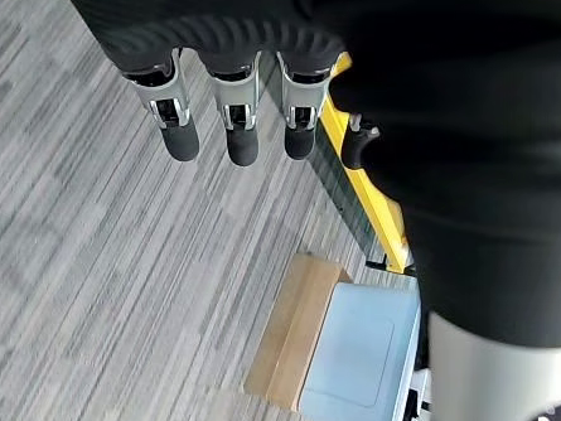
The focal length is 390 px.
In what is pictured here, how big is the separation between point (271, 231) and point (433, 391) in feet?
2.614

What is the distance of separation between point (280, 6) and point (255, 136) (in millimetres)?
118

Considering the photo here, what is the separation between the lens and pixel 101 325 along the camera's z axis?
570 mm

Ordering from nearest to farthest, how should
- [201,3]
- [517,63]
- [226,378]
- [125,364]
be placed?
[517,63] → [201,3] → [125,364] → [226,378]

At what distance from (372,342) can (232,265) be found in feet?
1.085

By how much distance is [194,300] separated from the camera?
2.354 ft

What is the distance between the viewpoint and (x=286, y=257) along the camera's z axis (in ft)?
3.053

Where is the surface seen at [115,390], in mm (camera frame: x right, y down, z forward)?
(-260, 283, 594)

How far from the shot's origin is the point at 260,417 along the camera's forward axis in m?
0.932

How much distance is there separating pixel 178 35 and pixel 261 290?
812 mm

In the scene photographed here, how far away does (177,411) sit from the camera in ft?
2.319

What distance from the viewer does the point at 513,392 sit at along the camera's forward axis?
65 millimetres

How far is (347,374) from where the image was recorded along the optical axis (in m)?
0.798

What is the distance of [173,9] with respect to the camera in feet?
0.257

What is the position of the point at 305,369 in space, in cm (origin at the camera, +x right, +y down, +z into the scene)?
(5.4, 34.5, 83.5)

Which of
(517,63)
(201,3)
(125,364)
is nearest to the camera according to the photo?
(517,63)

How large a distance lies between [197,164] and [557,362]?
0.682 metres

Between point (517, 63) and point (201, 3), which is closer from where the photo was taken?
point (517, 63)

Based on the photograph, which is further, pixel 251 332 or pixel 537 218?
pixel 251 332

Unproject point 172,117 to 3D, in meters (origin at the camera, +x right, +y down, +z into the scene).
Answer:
(-0.043, -0.036, 0.156)

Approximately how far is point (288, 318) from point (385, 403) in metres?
0.273

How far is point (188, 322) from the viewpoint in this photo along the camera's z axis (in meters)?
0.709

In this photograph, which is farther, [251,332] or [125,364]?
[251,332]
